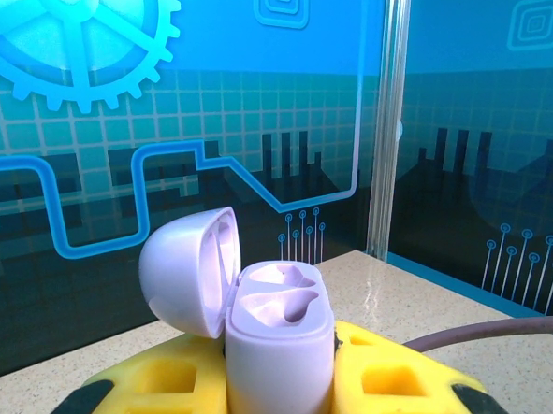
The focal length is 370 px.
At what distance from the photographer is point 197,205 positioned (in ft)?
2.02

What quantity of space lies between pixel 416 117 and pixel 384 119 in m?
0.07

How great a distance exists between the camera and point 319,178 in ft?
2.51

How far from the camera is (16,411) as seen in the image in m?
0.44

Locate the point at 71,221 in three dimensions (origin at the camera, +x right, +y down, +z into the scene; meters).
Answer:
(-0.287, 0.020, 0.506)

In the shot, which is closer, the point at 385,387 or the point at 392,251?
the point at 385,387

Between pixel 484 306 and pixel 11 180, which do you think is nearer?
pixel 11 180

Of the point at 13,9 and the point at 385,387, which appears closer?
the point at 385,387

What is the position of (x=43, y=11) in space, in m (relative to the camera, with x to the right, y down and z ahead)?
(-0.282, -0.237, 0.437)

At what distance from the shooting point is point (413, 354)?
66 millimetres

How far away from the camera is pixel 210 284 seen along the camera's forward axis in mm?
70

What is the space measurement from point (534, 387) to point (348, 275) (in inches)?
14.28

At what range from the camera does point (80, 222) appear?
0.51 metres

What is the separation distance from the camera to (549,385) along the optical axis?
47.1cm

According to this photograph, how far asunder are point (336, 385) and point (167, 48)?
564mm

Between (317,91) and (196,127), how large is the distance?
0.857 ft

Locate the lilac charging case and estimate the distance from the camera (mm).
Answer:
(278, 355), 56 mm

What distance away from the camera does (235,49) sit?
591mm
